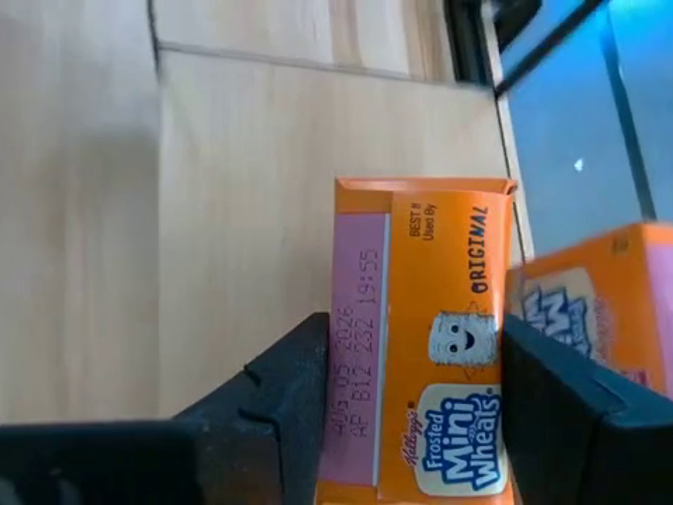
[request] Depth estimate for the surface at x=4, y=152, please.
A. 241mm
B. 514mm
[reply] A. 241mm
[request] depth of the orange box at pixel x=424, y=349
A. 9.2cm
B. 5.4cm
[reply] A. 9.2cm
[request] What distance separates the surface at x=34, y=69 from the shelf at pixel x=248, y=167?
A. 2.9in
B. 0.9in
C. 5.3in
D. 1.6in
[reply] C. 5.3in
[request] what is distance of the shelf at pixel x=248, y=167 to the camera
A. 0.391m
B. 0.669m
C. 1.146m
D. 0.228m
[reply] D. 0.228m
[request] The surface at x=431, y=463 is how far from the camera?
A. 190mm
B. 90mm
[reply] B. 90mm
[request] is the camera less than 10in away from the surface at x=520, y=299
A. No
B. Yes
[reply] B. Yes
